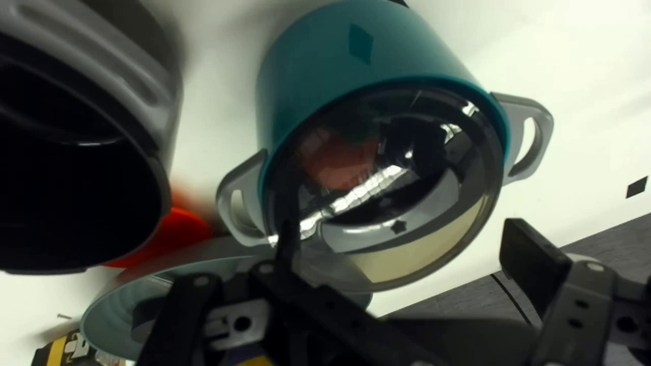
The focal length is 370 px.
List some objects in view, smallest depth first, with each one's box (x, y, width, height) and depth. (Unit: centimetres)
- black and gray pot: [0, 0, 182, 274], 10.8 cm
- teal cooking pot: [217, 0, 336, 291], 14.4 cm
- glass pot lid: [263, 84, 241, 208], 15.1 cm
- red plastic object: [104, 207, 109, 61], 27.3 cm

